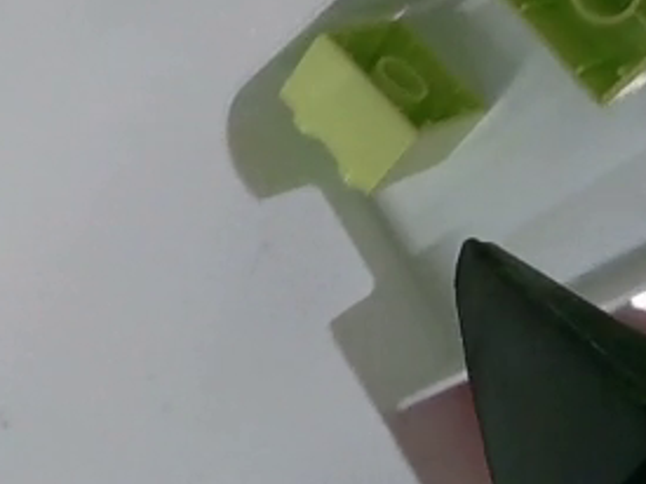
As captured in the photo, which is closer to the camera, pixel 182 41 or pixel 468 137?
pixel 468 137

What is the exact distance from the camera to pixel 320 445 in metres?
0.276

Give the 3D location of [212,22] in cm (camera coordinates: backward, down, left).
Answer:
(-25.5, -6.2, 3.1)

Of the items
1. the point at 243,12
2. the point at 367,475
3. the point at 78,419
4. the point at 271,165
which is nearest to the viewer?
the point at 271,165

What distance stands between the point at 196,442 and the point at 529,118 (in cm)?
16.6

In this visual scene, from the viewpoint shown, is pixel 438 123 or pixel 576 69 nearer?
pixel 576 69

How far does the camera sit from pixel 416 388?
0.211 meters

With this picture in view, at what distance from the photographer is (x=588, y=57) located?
17.2 cm

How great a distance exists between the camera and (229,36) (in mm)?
253

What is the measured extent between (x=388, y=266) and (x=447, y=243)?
0.052 ft

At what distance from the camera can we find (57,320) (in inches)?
13.39

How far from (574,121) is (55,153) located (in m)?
0.186

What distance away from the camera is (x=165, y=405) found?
1.034 ft

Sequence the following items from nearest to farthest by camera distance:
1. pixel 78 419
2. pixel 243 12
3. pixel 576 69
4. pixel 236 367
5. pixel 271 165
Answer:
pixel 576 69
pixel 271 165
pixel 243 12
pixel 236 367
pixel 78 419

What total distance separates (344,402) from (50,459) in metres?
0.159

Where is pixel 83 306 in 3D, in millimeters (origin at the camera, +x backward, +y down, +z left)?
(-328, 23, 86)

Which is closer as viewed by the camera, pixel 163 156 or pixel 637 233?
pixel 637 233

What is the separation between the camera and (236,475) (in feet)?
0.993

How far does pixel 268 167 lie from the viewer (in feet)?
0.717

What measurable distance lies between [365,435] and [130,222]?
10.2 centimetres

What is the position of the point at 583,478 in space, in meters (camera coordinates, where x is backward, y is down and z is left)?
(-0.100, 0.024, -0.027)

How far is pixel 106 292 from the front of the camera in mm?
318

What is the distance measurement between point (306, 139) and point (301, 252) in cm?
4.4
